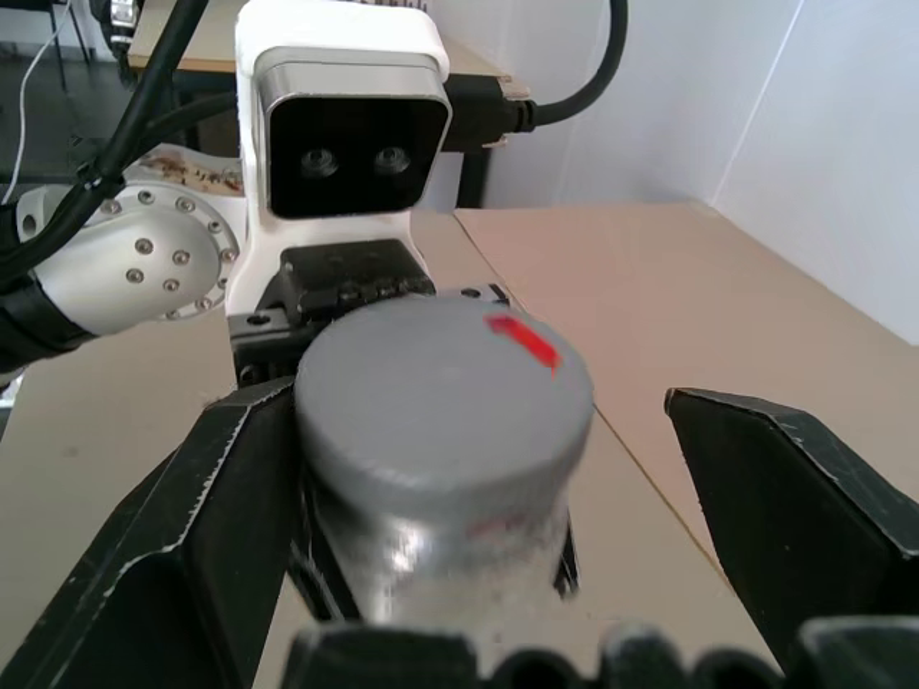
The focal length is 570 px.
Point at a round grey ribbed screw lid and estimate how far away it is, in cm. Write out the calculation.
Position in the image: (441, 415)
Edges: (296, 391), (587, 427)
Size in pixels = √((587 - 296)² + (427 - 391)²) = 293 px
Real size ≈ 4.5 cm
Distance = focal length · real size / size in pixels = 570 · 4.5 / 293 = 8.8 cm
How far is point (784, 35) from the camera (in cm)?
73.3
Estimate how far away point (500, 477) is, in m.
0.077
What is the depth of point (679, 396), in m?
0.096
